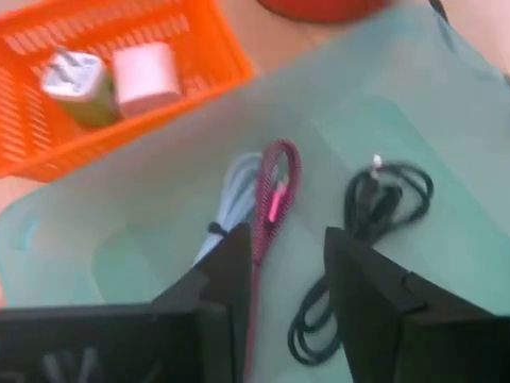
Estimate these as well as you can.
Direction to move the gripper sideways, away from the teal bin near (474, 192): left.
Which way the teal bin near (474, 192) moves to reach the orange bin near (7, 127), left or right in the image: left.
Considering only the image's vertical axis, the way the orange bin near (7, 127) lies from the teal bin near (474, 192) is up.
